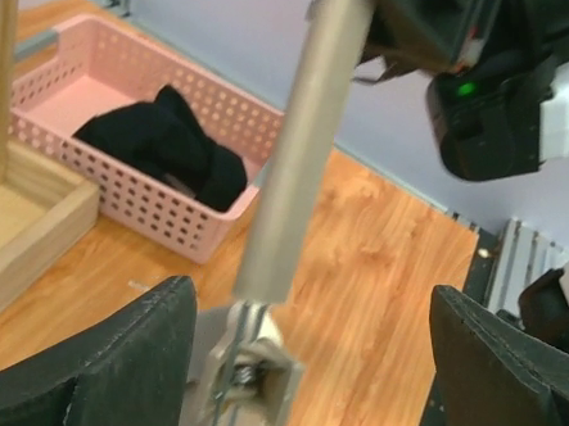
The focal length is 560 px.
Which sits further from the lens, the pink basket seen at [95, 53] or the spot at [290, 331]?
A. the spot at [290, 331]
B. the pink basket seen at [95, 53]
B.
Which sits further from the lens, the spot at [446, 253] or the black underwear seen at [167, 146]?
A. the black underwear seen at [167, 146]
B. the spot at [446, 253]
B.
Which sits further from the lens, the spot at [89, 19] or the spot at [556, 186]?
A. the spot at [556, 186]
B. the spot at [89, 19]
A.
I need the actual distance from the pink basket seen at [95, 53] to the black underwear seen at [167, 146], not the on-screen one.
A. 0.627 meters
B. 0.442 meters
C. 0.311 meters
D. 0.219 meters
D.
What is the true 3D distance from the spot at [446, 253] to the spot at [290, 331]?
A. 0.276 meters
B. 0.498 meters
A.
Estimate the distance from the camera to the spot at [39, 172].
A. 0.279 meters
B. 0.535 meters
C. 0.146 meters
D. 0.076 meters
B.
